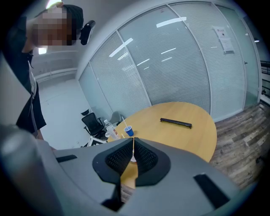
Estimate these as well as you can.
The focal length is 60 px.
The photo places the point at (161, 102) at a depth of 1095 mm.
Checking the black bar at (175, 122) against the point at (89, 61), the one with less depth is the black bar at (175, 122).
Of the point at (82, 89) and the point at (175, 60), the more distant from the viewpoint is the point at (82, 89).
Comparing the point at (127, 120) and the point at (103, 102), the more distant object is the point at (103, 102).
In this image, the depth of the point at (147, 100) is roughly 1190 mm.
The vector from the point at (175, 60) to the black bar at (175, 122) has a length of 906 mm.
